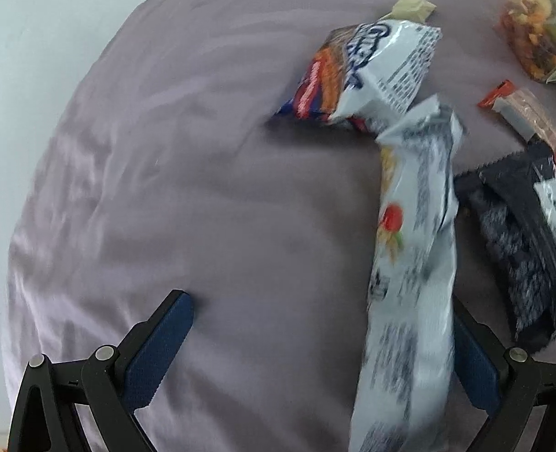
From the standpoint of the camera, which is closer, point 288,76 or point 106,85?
point 288,76

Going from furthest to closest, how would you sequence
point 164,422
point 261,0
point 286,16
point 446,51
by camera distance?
point 261,0 → point 286,16 → point 446,51 → point 164,422

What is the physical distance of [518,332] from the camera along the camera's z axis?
0.251ft

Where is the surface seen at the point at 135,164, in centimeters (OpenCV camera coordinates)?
(-9.2, -3.8, 16.3)

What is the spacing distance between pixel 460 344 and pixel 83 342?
0.619 ft

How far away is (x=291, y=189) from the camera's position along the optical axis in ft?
0.409

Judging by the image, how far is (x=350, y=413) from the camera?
0.088 metres

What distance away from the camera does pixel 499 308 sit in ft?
0.287

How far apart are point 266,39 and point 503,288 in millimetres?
214

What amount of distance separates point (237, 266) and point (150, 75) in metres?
0.192

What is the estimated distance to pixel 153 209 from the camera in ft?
0.471

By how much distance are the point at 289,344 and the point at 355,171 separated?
7.8 centimetres

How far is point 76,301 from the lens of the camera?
14.0 cm

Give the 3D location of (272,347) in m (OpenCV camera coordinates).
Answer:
(-0.003, 0.047, 0.104)

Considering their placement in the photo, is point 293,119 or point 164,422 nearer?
point 164,422

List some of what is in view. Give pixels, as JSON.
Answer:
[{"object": "long white bag", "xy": [413, 251]}]

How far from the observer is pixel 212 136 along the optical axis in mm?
151

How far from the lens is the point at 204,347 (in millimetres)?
112
